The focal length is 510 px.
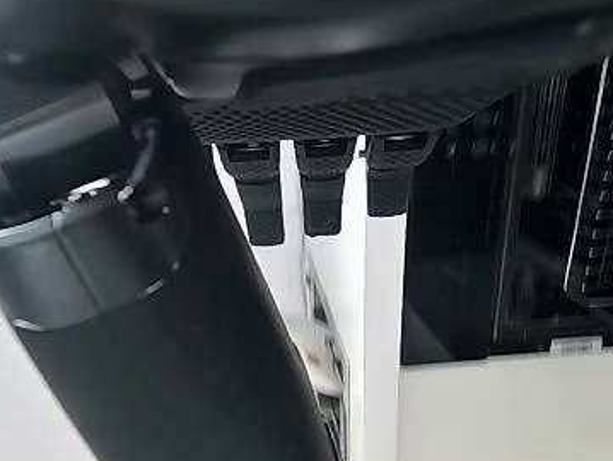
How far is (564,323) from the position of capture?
562 millimetres

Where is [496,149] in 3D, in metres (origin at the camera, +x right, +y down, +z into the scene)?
(0.169, -0.072, 0.492)

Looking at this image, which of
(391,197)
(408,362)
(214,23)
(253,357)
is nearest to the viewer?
(214,23)

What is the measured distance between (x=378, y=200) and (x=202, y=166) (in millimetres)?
99

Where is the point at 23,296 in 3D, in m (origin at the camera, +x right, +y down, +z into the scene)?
(-0.034, 0.008, 0.058)

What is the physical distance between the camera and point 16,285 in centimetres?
5.8

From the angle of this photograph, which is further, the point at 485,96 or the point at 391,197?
the point at 391,197

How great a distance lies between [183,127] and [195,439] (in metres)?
0.043

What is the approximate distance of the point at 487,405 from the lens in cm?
58.2

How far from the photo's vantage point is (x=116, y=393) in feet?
0.212

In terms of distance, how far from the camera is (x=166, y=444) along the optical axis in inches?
2.73

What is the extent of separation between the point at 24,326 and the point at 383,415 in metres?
0.507

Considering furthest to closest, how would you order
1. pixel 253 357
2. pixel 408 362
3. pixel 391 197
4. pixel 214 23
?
pixel 408 362 → pixel 391 197 → pixel 253 357 → pixel 214 23

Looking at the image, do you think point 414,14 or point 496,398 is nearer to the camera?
point 414,14

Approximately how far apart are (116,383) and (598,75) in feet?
1.730

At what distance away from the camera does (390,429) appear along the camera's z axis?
1.739 ft

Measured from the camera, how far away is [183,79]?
0.056 metres

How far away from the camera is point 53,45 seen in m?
0.049

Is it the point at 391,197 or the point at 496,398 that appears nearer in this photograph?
the point at 391,197

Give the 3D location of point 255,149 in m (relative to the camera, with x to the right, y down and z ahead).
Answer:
(-0.013, -0.020, 0.127)

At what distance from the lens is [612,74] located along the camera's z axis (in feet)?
1.602

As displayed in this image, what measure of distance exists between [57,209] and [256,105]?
0.027 metres
